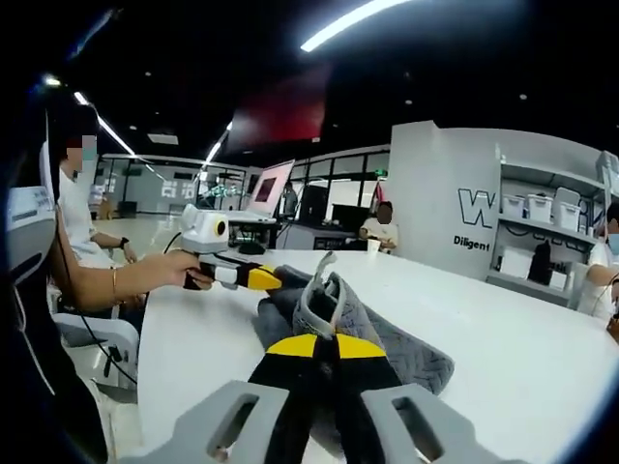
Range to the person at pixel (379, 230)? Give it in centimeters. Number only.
251.2
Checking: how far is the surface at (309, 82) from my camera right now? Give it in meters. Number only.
0.638
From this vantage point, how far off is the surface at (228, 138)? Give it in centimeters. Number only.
92.6
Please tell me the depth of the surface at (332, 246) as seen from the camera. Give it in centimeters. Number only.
268.3
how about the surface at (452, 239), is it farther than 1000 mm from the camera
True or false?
true
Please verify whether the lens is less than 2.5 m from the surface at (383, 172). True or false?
false
